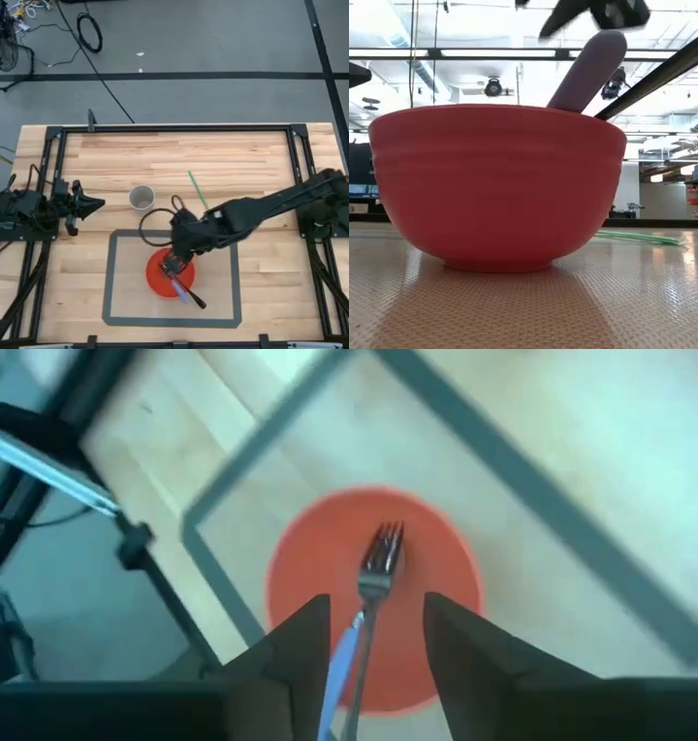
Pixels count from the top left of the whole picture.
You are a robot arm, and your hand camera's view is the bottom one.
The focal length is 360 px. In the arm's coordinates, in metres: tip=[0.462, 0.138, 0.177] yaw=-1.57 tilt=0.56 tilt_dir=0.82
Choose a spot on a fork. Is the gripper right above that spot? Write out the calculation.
Fork: pixel (369, 604)
Where the gripper would land: (457, 574)
Error right in the image ≈ -0.054 m
Error up in the image ≈ -0.021 m
Image right, in the arm's axes = (cos(yaw), sin(yaw)) = (cos(-1.57), sin(-1.57)) = (0.001, -1.000)
Image up, in the arm's axes = (-sin(yaw), cos(yaw)) = (1.000, 0.001)
Move = error right * image right + error up * image up = -0.054 * (0.001, -1.000) + (-0.021) * (1.000, 0.001) = (-0.021, 0.054) m
Goal = tip + move = (0.462, 0.138) + (-0.021, 0.054) = (0.441, 0.192) m
Length of the move = sqrt((-0.021)^2 + 0.054^2) = 0.058 m
Lined up (within 0.02 m)? 0.058 >= 0.02, so no
